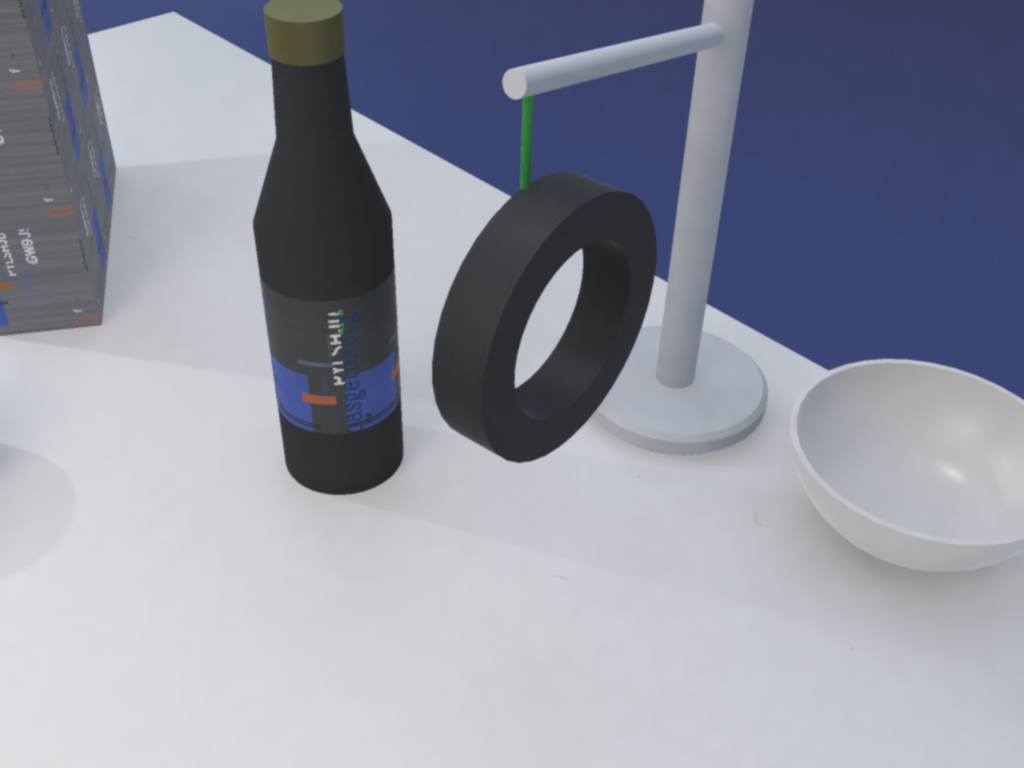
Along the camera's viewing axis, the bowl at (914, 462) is 57.7 cm out.
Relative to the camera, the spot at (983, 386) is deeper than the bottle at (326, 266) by 8.5 cm.
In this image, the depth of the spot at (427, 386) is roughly 62.6 cm.
